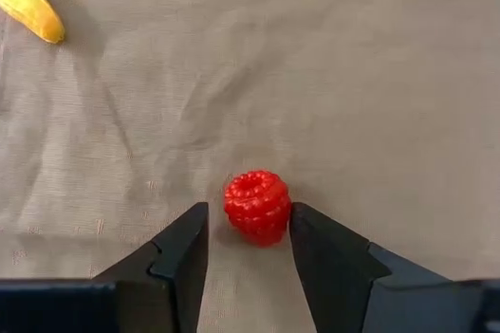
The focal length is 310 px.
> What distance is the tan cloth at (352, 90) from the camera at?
12.1 cm.
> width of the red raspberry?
2.5 cm.
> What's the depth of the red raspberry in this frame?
10.3 cm.
